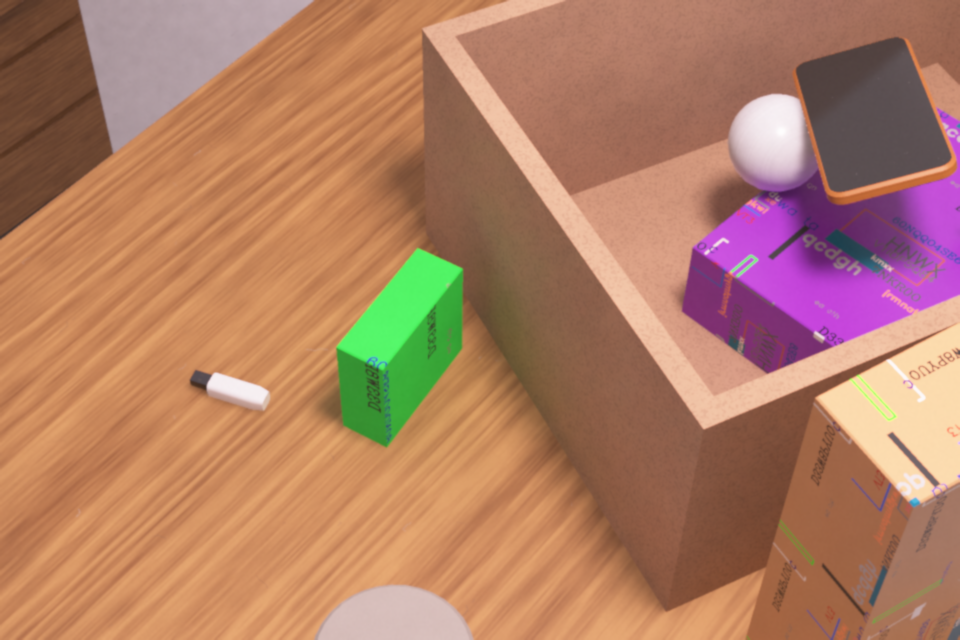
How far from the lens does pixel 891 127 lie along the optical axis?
898 mm

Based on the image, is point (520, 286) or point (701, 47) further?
point (701, 47)

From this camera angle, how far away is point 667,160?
1.08 meters

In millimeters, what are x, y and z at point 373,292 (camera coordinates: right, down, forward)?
(-65, -17, 1014)

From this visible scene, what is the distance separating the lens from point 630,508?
87.2 centimetres

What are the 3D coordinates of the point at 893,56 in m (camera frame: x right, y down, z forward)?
(0.238, -0.152, 0.950)

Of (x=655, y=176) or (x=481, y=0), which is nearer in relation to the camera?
(x=655, y=176)

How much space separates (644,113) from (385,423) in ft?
0.88

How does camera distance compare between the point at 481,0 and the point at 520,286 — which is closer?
the point at 520,286

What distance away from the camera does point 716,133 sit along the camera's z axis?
108.6cm

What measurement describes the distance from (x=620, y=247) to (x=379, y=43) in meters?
0.25

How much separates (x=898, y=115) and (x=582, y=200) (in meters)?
0.23

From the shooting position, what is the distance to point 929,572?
663 millimetres

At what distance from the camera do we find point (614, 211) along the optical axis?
1.05 meters

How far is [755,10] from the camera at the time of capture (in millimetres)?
1012

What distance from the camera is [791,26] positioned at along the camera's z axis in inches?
40.94

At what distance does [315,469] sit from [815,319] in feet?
0.96
